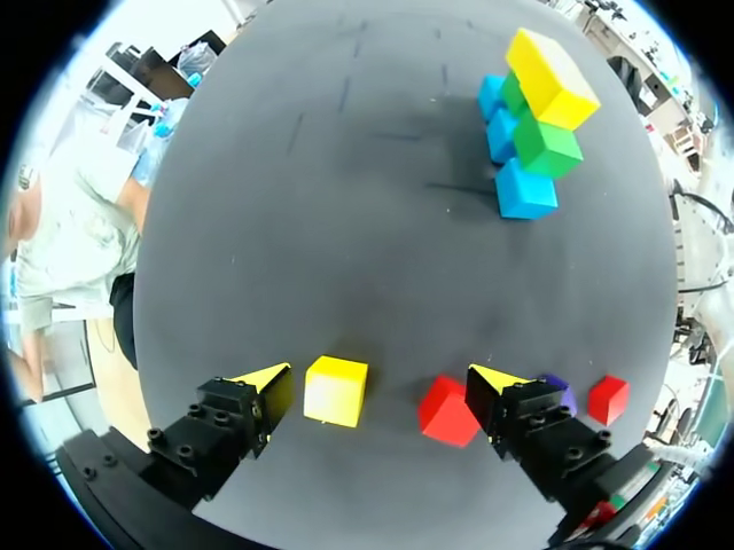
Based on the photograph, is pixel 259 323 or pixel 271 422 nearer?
pixel 271 422

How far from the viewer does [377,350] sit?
14.5 cm

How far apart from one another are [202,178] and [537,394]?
263mm

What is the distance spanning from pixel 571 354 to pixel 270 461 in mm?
256

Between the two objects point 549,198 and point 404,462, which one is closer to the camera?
point 549,198

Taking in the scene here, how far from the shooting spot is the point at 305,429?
0.473 ft

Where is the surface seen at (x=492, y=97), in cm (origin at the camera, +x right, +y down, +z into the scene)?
(8.3, -13.3, 12.3)

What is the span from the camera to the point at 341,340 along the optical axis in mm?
146

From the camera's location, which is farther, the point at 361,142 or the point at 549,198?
the point at 361,142

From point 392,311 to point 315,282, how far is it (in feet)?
0.17

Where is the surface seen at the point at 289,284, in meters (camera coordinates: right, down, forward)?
(-0.057, 0.003, 0.149)

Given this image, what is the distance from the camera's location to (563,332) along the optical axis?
137 mm

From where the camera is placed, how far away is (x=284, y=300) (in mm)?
149

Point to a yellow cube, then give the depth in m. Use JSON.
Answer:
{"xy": [336, 392], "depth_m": 0.116}

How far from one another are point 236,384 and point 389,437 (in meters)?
0.12

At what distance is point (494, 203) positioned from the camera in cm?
14.5

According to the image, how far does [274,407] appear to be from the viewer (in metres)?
0.08

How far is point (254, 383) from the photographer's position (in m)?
0.08
